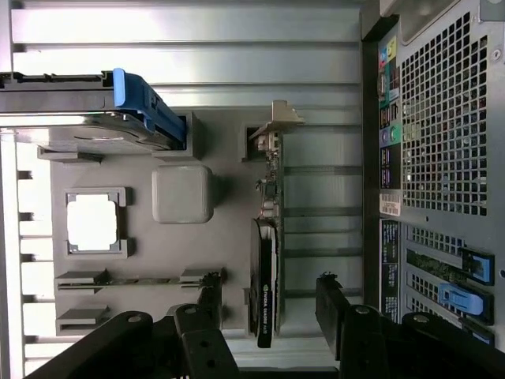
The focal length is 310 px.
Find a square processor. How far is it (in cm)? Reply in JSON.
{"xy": [93, 222], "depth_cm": 27.4}
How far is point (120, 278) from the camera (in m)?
0.291
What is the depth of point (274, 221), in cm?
22.1
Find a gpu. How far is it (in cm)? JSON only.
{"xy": [268, 261], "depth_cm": 21.8}
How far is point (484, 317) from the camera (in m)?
0.158
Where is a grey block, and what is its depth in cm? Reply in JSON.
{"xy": [183, 193], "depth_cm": 15.1}
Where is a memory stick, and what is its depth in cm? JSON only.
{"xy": [135, 278], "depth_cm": 29.1}
